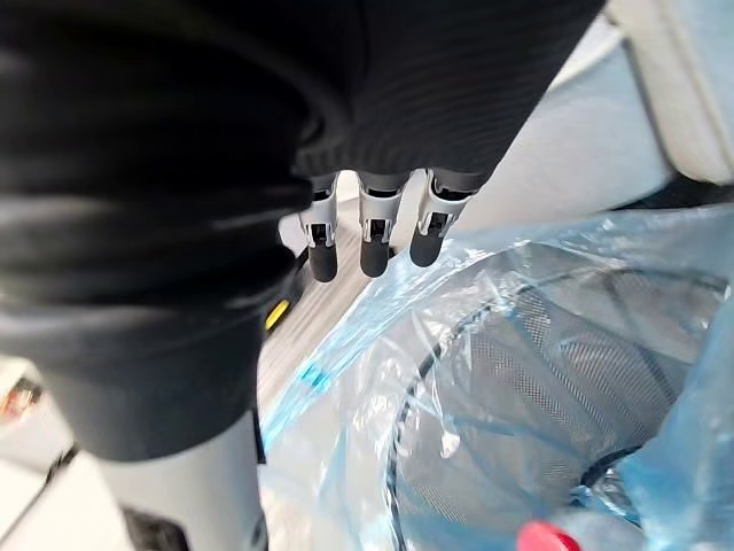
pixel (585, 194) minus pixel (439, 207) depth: 19.4 cm
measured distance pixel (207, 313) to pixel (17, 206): 2.4 cm
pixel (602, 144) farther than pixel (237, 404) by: 22.6 cm
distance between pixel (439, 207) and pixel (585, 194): 27.7 cm
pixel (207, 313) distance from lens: 5.1 cm
